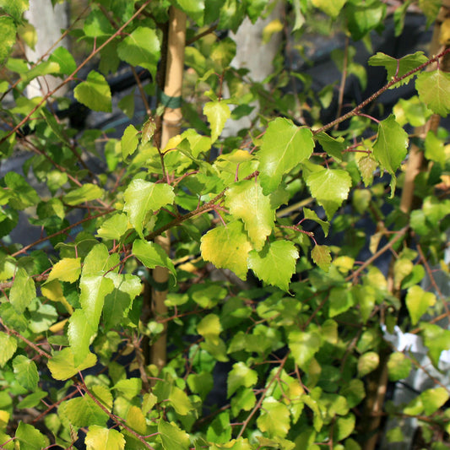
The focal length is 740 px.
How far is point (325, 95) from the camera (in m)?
1.043
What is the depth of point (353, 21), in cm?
78.9
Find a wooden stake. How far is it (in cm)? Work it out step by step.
Pixel: (165, 136)
Edges: (158, 366), (178, 9)
Apparent size = √((178 - 158)² + (366 - 9)²) = 358 px
True size ≈ 36.5 cm
Distance from the camera = focal length × true size / apparent size = 740 × 36.5 / 358 = 75.4 cm
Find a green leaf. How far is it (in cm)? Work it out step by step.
Pixel: (282, 151)
Edges: (262, 188), (296, 126)
Apparent size = √((296 - 262)² + (188 - 126)²) = 71 px
True size ≈ 4.9 cm
Distance from the camera = focal length × true size / apparent size = 740 × 4.9 / 71 = 51.1 cm
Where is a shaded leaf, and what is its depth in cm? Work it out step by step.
Pixel: (67, 364)
Edges: (48, 367), (96, 360)
Apparent size = √((96 - 48)² + (367 - 360)²) = 49 px
True size ≈ 4.0 cm
Distance from the camera = focal length × true size / apparent size = 740 × 4.0 / 49 = 60.4 cm
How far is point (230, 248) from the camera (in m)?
0.554
